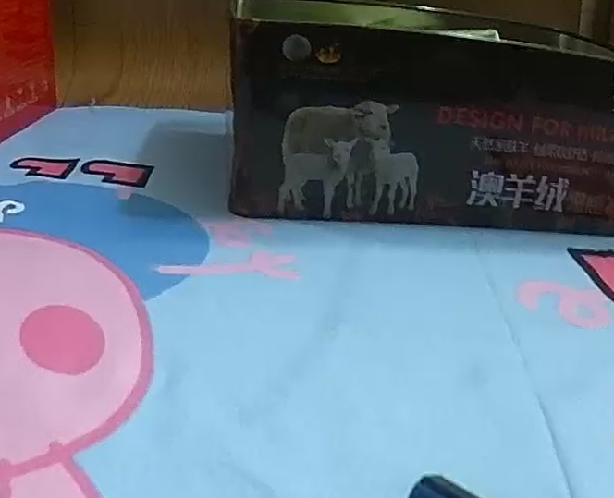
### I need to know which of the cartoon-pig cloth near x=276, y=355 and the open-topped black box near x=443, y=122 is farther from the camera.
The open-topped black box

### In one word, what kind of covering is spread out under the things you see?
Cloth

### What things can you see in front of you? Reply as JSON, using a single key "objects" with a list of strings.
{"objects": ["dark box with printed animals", "light blue cloth with a pink cartoon", "red object at the left edge", "dark object at the bottom edge"]}

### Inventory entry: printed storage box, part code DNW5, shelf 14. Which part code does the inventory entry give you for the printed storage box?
The part code for the printed storage box is DNW5.

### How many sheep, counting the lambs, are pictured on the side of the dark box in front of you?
There are three sheep pictured on the box.

